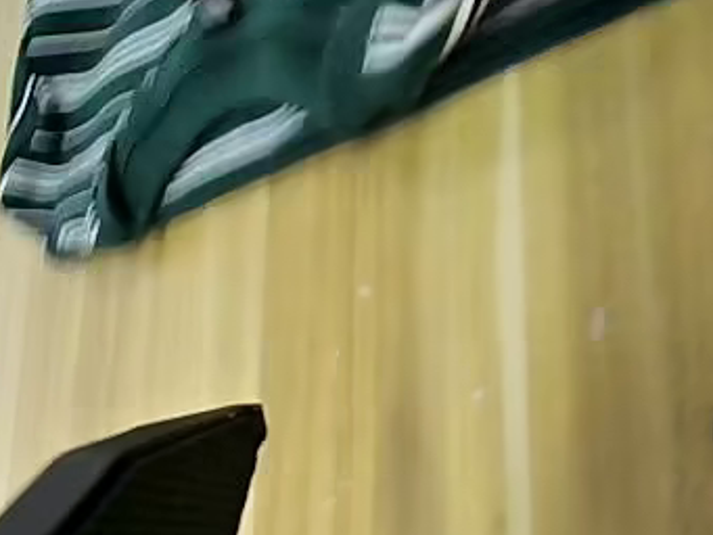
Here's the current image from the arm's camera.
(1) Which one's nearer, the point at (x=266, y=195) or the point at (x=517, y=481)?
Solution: the point at (x=517, y=481)
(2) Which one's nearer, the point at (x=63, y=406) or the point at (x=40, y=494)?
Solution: the point at (x=40, y=494)
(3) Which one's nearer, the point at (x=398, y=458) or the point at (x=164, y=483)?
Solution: the point at (x=164, y=483)
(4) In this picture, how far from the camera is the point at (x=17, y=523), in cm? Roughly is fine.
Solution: 7 centimeters
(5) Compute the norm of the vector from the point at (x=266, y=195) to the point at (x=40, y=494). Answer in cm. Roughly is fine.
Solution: 15 centimeters
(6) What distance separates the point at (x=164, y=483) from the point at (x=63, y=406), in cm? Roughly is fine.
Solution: 24 centimeters
